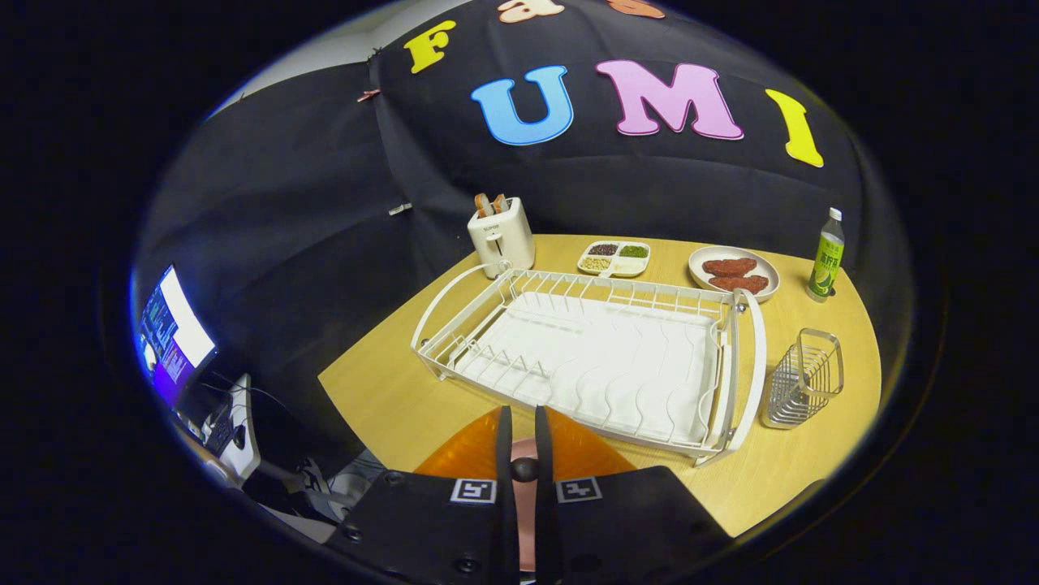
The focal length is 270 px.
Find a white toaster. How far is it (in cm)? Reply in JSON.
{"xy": [502, 234], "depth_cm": 52.7}
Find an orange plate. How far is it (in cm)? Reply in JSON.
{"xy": [454, 457], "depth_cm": 8.5}
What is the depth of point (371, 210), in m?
0.786
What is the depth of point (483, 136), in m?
0.655
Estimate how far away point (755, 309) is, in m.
0.180
